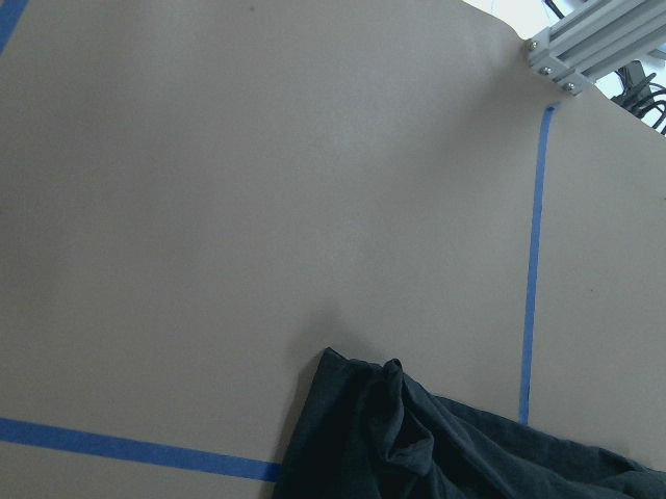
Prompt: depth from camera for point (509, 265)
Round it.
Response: Approx. 39 cm

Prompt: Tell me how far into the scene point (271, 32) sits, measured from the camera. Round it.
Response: Approx. 33 cm

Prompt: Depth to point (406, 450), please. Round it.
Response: Approx. 28 cm

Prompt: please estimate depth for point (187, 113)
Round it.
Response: Approx. 30 cm

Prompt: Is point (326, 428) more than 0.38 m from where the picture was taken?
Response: No

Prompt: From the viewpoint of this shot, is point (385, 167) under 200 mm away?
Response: No

